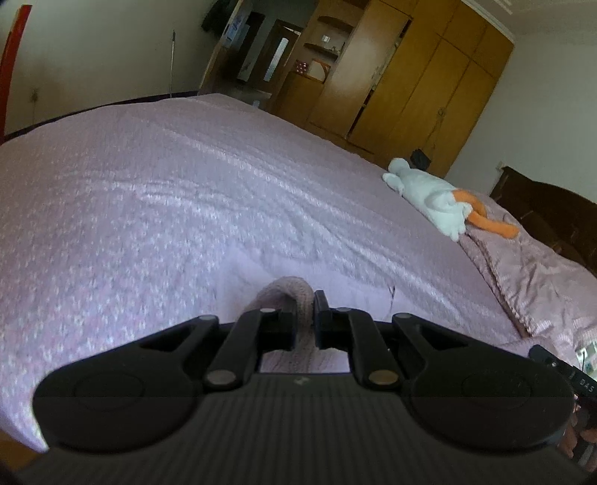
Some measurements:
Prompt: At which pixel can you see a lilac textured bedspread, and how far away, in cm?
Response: <187, 194>, 46.9 cm

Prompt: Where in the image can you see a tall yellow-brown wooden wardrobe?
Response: <422, 75>

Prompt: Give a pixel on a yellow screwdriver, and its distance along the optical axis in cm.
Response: I can't answer that: there isn't a yellow screwdriver in the photo.

